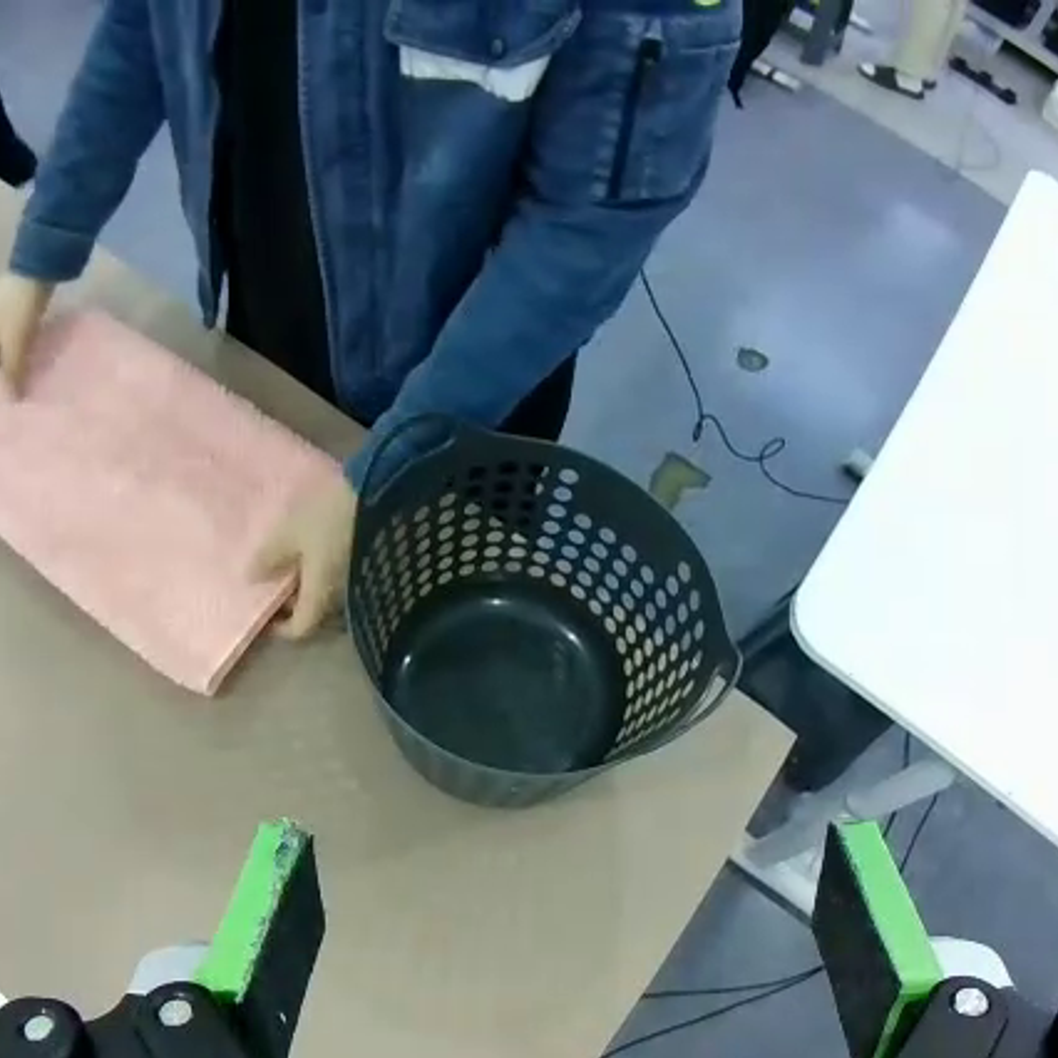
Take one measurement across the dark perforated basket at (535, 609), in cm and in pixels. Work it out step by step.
True size: about 31.5 cm
Opposite edges: (441, 418), (603, 768)
Size in the image = sqrt((603 - 441)^2 + (768 - 418)^2) = 386 px
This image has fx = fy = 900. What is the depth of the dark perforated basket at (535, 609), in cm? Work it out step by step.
Distance from the camera = focal length * true size / size in the image = 900 * 31.5 / 386 = 73.4 cm
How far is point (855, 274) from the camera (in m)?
2.42
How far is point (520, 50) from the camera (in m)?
0.47
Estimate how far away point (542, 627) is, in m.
0.78
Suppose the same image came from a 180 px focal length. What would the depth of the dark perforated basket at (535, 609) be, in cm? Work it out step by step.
Distance from the camera = focal length * true size / size in the image = 180 * 31.5 / 386 = 14.7 cm
